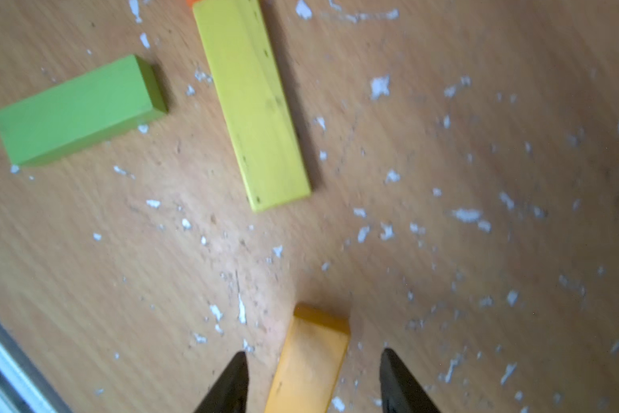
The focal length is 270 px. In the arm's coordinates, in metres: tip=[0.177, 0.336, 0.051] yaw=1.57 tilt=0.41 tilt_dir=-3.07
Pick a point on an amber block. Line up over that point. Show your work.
Amber block: at (305, 378)
Spot straight below the gripper: (309, 326)
Gap right in the picture ≈ -0.001 m
Gap up in the picture ≈ -0.022 m
Picture right, in the arm's axes = (cos(yaw), sin(yaw)) = (cos(1.57), sin(1.57)) = (0.001, 1.000)
Picture up, in the arm's axes = (-sin(yaw), cos(yaw)) = (-1.000, 0.001)
Move = gap right × picture right + gap up × picture up = -0.001 × (0.001, 1.000) + (-0.022) × (-1.000, 0.001) = (0.022, -0.001) m
Goal = tip + move = (0.177, 0.336) + (0.022, -0.001) = (0.199, 0.335) m
Distance to move = √(0.022² + (-0.001)²) = 0.022 m
Lined up to begin with (within 0.02 m)? 0.022 ≥ 0.02, so no
